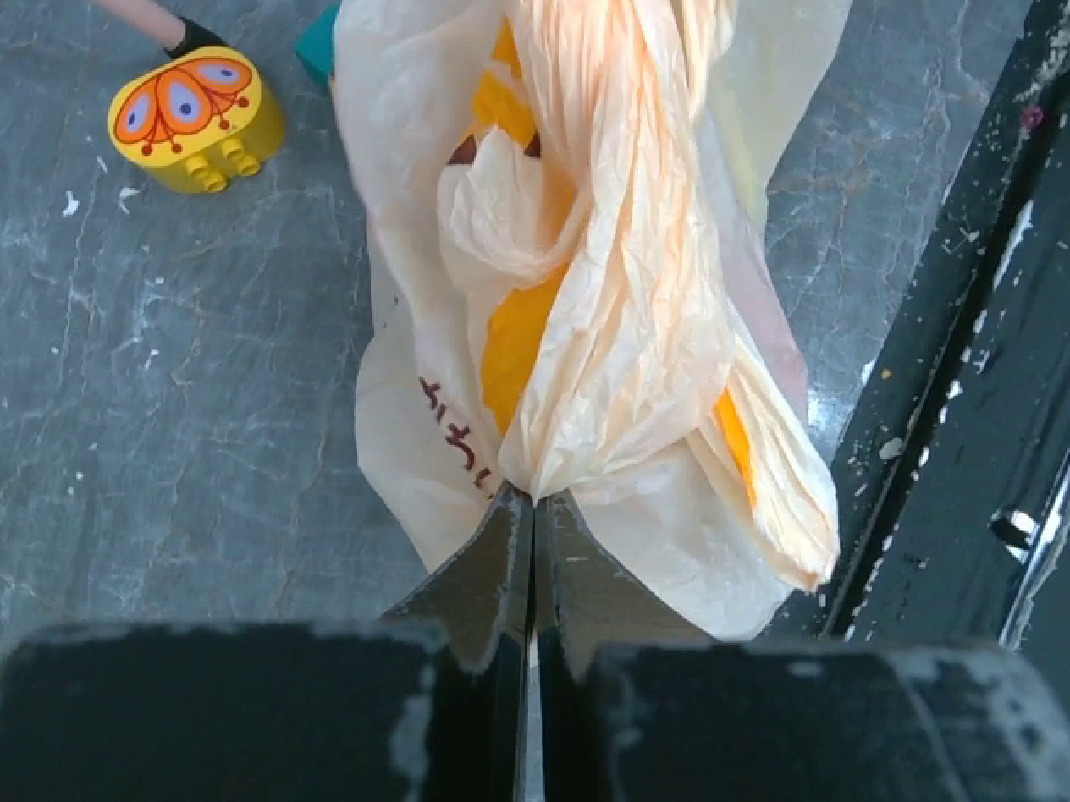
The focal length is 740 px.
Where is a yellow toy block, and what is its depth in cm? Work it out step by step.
Position in the image: (197, 120)
Edge pixels: (127, 160), (267, 90)
Span in the image = √((267 − 127)² + (160 − 90)²) = 157 px
Actual span ≈ 6.1 cm
Distance = focal length × actual span / span in the image = 740 × 6.1 / 157 = 28.8 cm
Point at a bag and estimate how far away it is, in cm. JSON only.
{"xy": [579, 369], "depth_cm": 12.5}
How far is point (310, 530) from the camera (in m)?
0.310
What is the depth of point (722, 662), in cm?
3.2
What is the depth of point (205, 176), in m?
0.301
